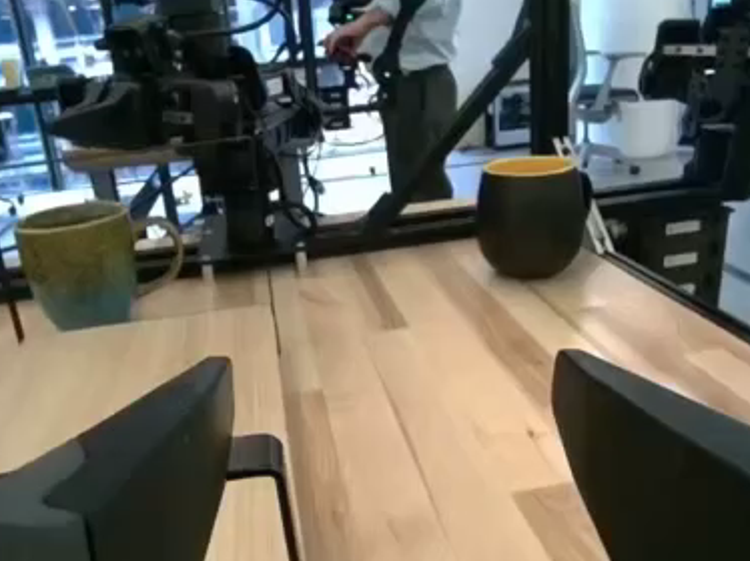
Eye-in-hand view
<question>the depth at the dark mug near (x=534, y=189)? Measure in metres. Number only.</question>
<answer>0.625</answer>
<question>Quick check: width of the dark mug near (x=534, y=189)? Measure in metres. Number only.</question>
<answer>0.106</answer>
